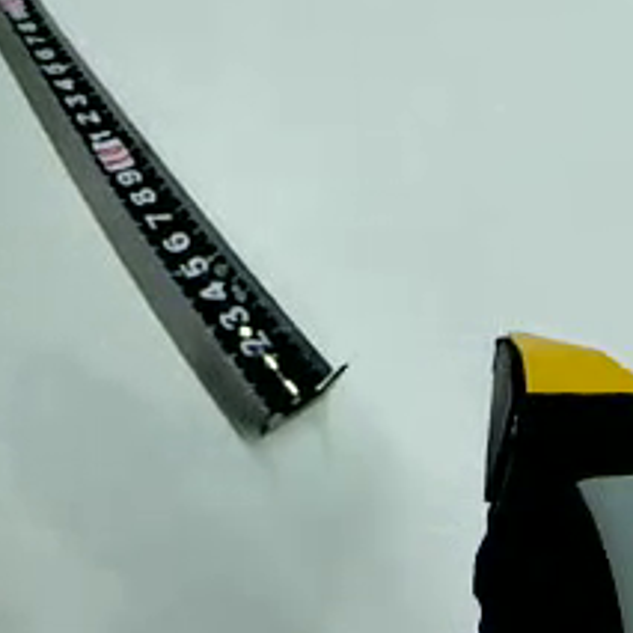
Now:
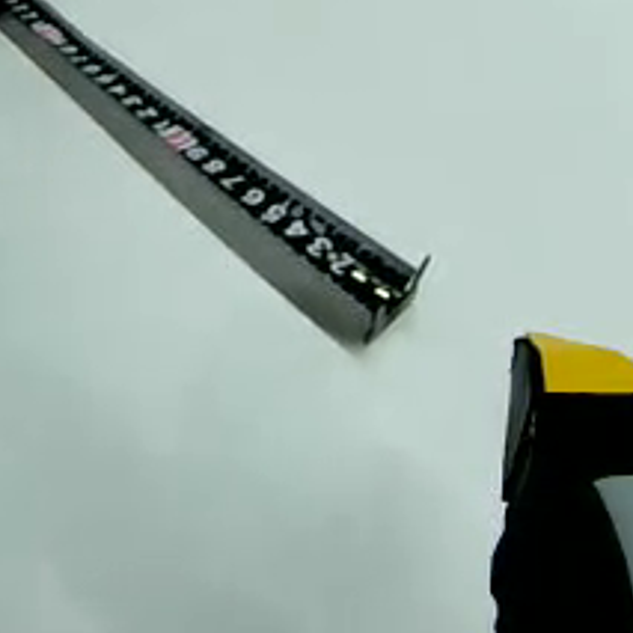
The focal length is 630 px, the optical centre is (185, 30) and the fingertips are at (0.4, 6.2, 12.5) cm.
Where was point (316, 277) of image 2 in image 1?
[221, 355]
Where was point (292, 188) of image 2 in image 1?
[220, 241]
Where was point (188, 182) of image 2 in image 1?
[113, 211]
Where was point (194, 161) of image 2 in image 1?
[123, 188]
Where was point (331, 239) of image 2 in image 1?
[249, 311]
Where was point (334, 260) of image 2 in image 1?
[246, 336]
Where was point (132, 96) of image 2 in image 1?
[78, 94]
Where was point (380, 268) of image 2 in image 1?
[294, 358]
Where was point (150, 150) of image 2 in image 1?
[82, 162]
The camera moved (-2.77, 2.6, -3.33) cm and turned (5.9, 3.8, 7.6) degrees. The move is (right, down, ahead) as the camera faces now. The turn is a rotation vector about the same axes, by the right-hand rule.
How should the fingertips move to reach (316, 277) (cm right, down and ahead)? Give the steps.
Match in image 1: (221, 355)
Lens distortion: noticeable, but triangulation still works here
Corrected for the turn = (221, 355) rotated by (-5.9, -3.8, -7.6) degrees = (230, 435)
Shift in y = 435 − 277 = 158 px
Pixels from centre = 435 − 30 = 405 px
Depth = (focal length × move down − pixels from centre × move ahead) / shift = (630 × 2.6 − 405 × (-3.33)) / 158 = (1638 − (-1348.65)) / 158 = 2986.65 / 158 = 18.9 cm
Right of the camera ≈ 4.2 cm
Down from the camera ≈ 8.0 cm
Offset = (right, down, depth) − fingertips = (4.2, 8.0, 18.9) − (0.4, 6.2, 12.5) = (3.8, 1.8, 6.4) cm
Between the fingers? no
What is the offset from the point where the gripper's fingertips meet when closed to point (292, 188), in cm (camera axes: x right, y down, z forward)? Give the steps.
Match in image 1: (220, 241)
Lens distortion: small
Corrected for the turn = (220, 241) rotated by (-5.9, -3.8, -7.6) degrees = (212, 311)
Shift in y = 311 − 188 = 123 px
Pixels from centre = 311 − 30 = 281 px
Depth = (focal length × move down − pixels from centre × move ahead) / shift = (630 × 2.6 − 281 × (-3.33)) / 123 = (1638 − (-935.73)) / 123 = 2573.73 / 123 = 20.9 cm
Right of the camera ≈ 3.7 cm
Down from the camera ≈ 5.4 cm
Offset = (right, down, depth) − fingertips = (3.7, 5.4, 20.9) − (0.4, 6.2, 12.5) = (3.3, -0.8, 8.4) cm
Between the fingers? no
